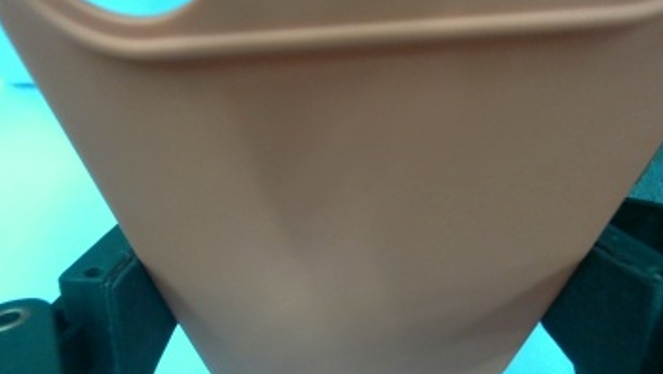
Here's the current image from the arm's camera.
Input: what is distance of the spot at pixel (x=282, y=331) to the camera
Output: around 8.1 centimetres
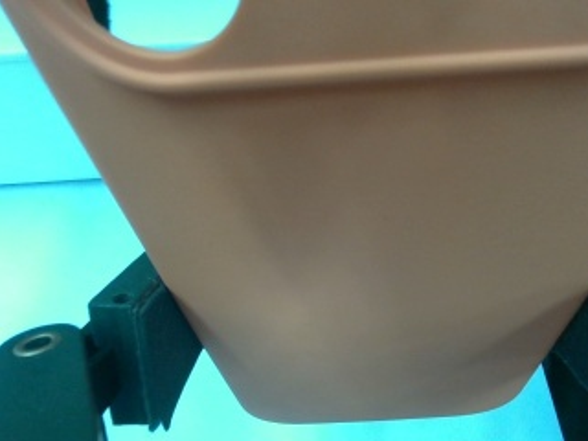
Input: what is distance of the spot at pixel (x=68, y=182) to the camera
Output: around 27.1 centimetres
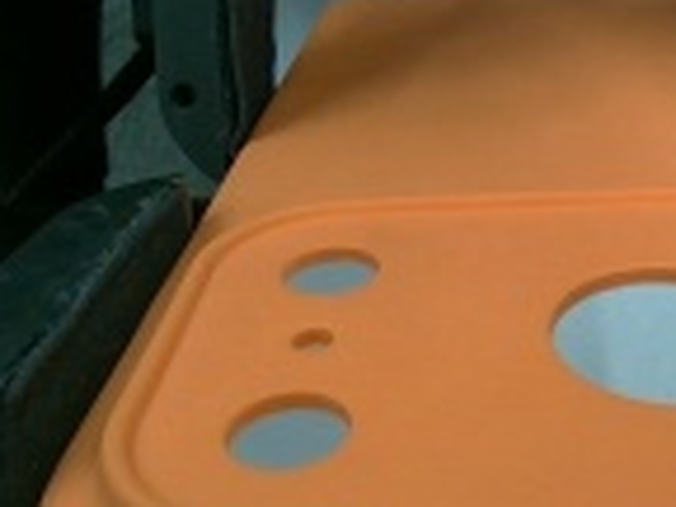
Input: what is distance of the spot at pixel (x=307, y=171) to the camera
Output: around 9.9 centimetres
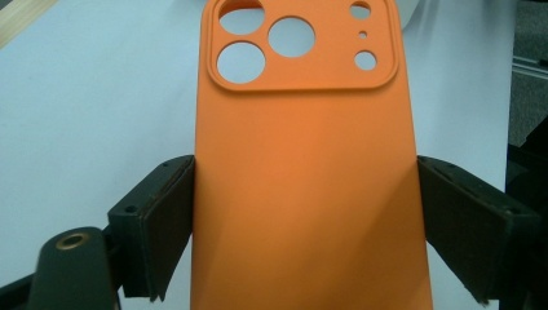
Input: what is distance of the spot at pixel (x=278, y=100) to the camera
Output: around 8.9 centimetres
